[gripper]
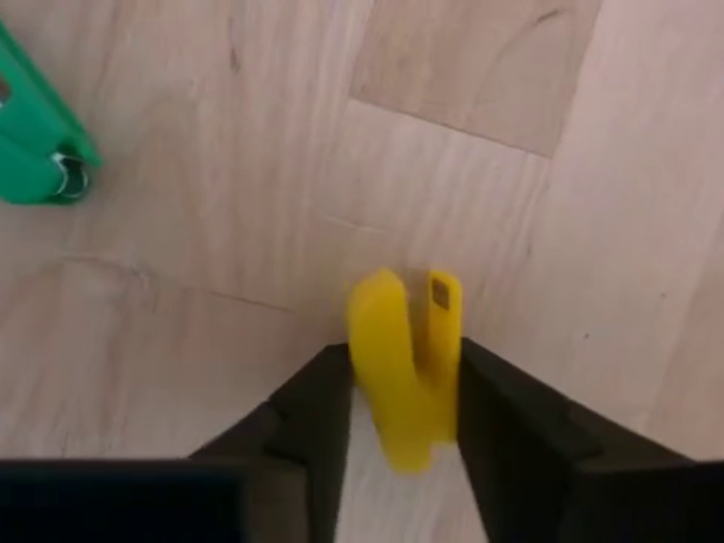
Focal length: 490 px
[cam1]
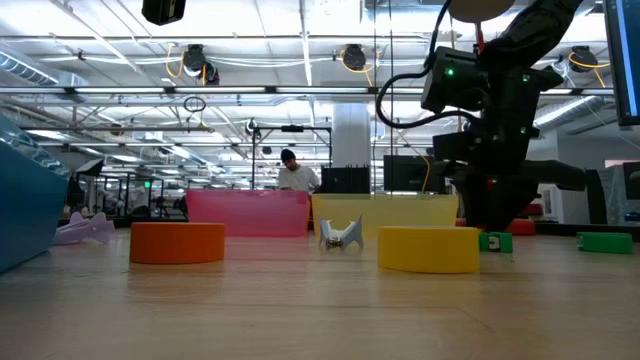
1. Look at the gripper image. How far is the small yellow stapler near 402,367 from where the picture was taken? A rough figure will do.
4 in.
